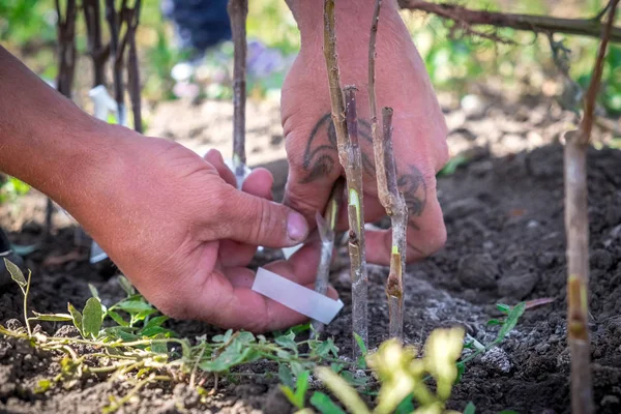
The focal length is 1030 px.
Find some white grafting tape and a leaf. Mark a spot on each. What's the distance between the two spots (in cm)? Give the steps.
White grafting tape: at (296, 296), depth ~ 80.4 cm
Leaf: at (231, 357), depth ~ 65.0 cm
Difference in the image plane ~ 4.6 cm
Depth difference = 80.4 - 65.0 = 15.4 cm
Straight-line distance = sqrt(difference in the image plane**2 + depth difference**2) = sqrt(4.6**2 + 15.4**2) = 16.1 cm
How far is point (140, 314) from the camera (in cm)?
80.2
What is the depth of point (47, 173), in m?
0.757
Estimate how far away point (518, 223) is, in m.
1.037
